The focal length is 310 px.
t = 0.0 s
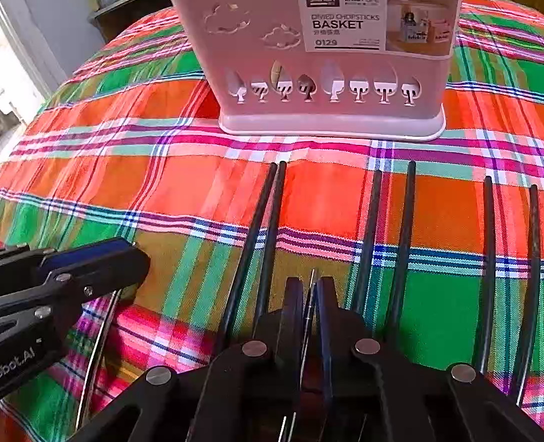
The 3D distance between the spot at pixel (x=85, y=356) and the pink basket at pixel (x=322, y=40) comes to 20.2 centimeters.
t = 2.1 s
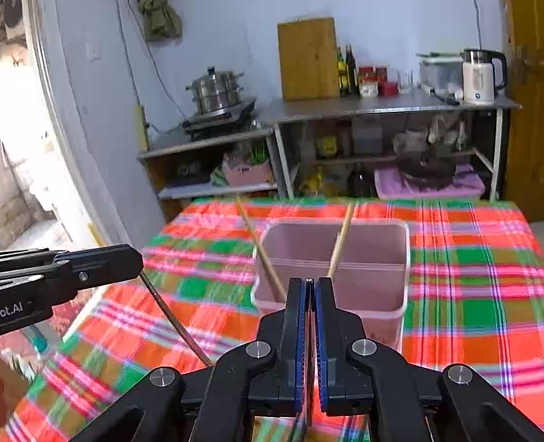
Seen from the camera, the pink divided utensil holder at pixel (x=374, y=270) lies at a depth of 27.3 centimeters.
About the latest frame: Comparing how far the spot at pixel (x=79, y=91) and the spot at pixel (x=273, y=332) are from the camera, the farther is the spot at pixel (x=79, y=91).
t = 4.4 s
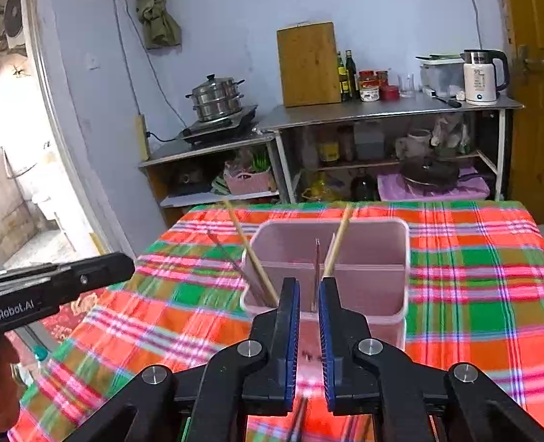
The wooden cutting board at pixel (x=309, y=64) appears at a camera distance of 143.7 centimeters.
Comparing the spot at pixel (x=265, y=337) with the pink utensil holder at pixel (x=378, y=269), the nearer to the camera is the spot at pixel (x=265, y=337).
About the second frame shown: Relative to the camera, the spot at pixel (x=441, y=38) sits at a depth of 121.9 centimeters.
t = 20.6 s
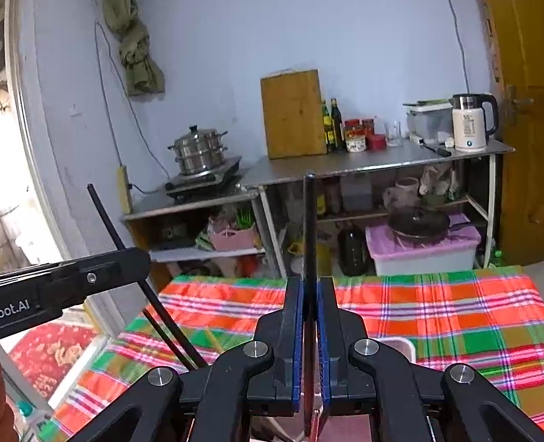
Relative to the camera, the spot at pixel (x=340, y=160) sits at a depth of 131.7 centimeters.
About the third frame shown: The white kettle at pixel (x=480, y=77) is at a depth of 91.7 centimeters.
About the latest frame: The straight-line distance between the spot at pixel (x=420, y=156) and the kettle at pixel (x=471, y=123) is 26.2 centimeters.
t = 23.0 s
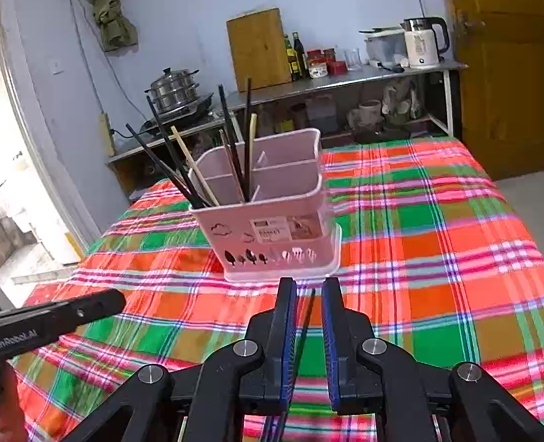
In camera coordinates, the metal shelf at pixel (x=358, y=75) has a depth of 126.2 centimeters.
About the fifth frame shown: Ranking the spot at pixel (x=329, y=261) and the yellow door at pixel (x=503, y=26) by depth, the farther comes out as the yellow door at pixel (x=503, y=26).
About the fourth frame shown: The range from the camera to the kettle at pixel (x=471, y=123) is 97.6 centimeters.
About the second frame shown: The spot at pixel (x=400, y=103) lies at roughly 117.8 centimeters from the camera.
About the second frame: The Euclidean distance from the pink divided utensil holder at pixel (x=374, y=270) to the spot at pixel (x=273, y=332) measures 20.7 centimeters.
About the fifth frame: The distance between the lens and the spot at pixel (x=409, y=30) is 104.7 centimeters.
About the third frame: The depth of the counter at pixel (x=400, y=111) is 109.0 centimeters.
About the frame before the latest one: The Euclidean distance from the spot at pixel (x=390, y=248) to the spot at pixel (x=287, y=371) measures 133.6 centimeters.
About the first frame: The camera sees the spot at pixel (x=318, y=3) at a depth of 10.7 centimeters.
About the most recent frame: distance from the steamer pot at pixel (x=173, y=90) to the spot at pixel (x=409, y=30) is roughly 115.9 centimeters
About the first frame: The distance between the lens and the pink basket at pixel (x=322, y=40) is 12.4 centimeters.
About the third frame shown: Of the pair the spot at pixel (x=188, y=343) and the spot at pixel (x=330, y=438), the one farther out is the spot at pixel (x=188, y=343).
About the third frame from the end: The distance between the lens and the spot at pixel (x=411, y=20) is 121.4 centimeters.
